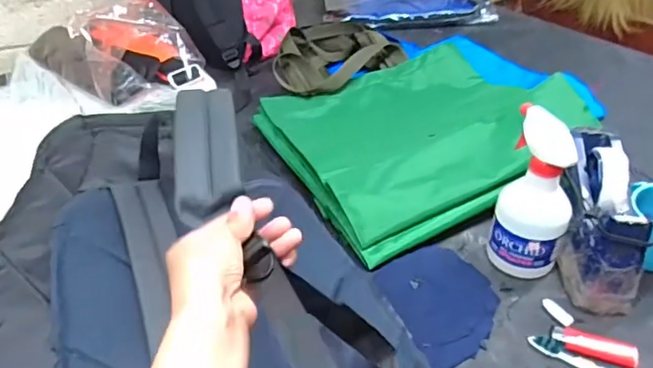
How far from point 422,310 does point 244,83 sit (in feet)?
1.904

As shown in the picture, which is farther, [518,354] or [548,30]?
[548,30]

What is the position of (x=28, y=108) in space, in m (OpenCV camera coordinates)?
(-0.500, -0.127, 0.890)

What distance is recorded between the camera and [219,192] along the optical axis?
0.424m

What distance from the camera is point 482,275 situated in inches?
24.76

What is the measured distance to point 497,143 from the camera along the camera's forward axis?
2.273ft

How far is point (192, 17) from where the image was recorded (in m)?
0.978

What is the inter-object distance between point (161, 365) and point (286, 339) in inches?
8.09

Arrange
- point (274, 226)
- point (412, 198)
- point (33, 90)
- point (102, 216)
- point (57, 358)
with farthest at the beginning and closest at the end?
point (33, 90)
point (412, 198)
point (102, 216)
point (57, 358)
point (274, 226)

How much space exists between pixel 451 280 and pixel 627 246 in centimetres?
18.5

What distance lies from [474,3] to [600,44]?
0.275 m

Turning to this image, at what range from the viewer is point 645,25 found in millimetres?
1609

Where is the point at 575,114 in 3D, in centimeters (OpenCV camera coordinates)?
(34.6, -9.6, 73.6)

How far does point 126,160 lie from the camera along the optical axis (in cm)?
66.3

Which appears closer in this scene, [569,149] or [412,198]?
[569,149]

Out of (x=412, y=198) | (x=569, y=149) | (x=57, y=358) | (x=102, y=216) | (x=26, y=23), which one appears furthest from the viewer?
(x=26, y=23)

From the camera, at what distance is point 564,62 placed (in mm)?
1066

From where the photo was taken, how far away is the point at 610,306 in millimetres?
574

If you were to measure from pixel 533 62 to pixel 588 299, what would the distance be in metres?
0.639

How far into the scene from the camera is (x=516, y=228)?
588 millimetres

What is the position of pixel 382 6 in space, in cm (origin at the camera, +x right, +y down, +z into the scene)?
(12.8, -40.1, 119.8)

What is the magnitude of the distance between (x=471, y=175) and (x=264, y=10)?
0.573 metres

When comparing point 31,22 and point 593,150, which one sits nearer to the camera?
point 593,150
